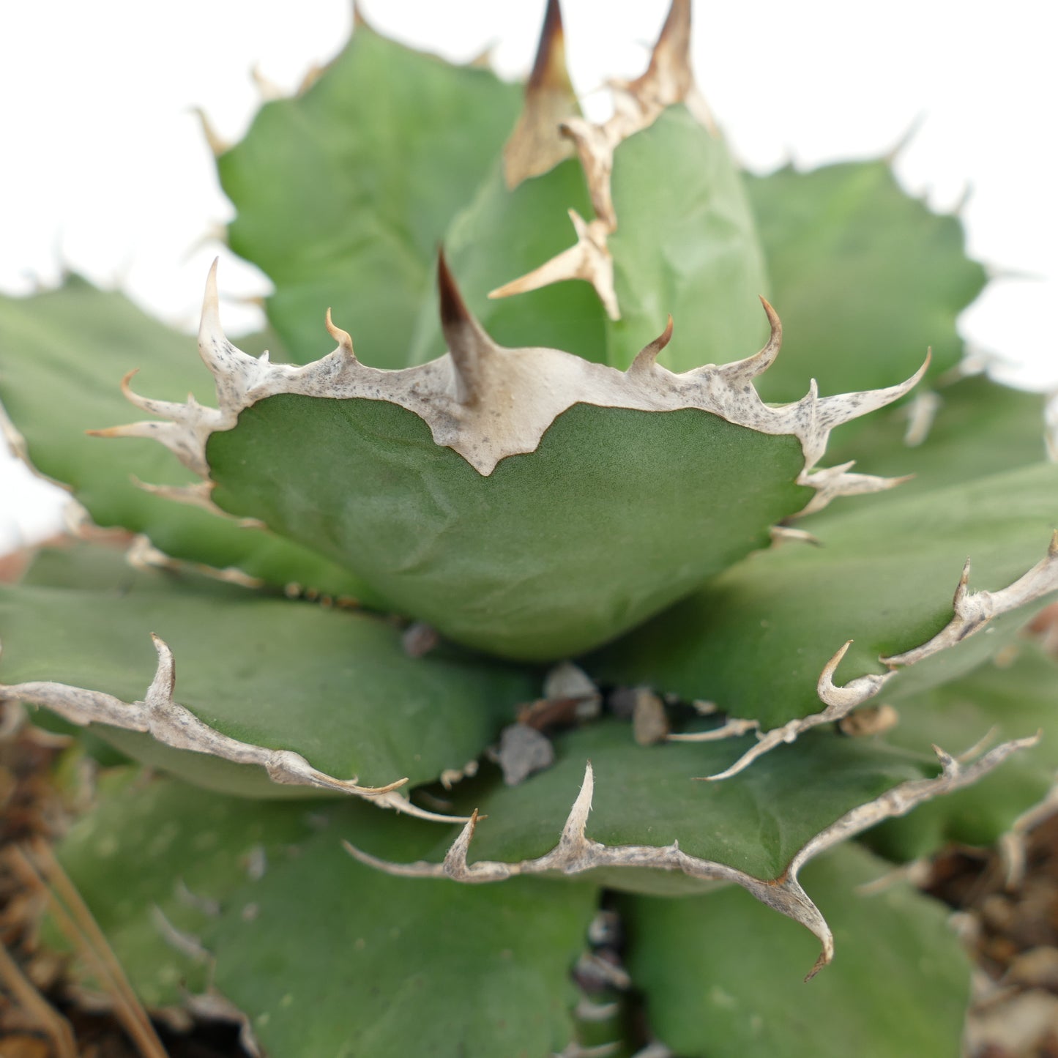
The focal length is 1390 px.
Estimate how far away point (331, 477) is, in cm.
15.1
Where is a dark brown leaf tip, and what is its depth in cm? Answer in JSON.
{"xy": [449, 297], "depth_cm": 12.6}
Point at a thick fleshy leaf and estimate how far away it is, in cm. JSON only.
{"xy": [684, 817], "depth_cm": 15.2}
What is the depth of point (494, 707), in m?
0.191
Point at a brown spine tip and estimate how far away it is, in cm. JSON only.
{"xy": [461, 335], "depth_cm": 12.8}
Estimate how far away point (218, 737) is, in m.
0.141
